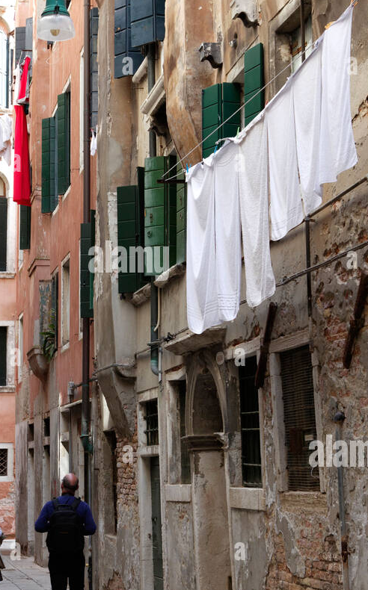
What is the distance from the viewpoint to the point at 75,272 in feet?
61.9

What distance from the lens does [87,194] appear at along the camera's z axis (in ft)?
57.6

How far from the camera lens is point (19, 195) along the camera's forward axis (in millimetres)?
24941

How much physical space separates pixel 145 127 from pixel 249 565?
6.49 meters

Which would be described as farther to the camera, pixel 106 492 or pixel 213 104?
pixel 106 492

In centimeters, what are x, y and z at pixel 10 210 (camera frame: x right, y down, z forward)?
(-478, -233, 3219)

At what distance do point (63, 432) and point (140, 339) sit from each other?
6.15 m

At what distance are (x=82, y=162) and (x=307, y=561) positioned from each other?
35.2 feet

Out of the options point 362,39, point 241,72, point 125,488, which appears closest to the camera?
point 362,39

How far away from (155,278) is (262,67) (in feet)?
13.0

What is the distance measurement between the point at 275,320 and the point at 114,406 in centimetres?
595

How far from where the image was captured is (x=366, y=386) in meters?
7.53

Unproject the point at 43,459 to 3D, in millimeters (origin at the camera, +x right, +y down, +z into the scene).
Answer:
(-2760, 3248, 22956)

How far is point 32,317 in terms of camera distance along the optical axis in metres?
23.9

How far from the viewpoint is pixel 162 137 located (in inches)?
543

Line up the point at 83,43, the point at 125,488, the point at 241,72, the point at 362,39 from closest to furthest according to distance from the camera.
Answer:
the point at 362,39 → the point at 241,72 → the point at 125,488 → the point at 83,43

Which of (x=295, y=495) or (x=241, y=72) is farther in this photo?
(x=241, y=72)

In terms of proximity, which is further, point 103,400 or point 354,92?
point 103,400

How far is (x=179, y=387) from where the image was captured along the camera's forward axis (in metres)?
12.9

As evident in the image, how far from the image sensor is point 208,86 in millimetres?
11478

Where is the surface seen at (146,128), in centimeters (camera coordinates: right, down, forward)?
(-47, -208, 1459)

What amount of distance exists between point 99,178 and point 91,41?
10.0ft

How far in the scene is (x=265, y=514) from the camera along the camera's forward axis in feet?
31.7
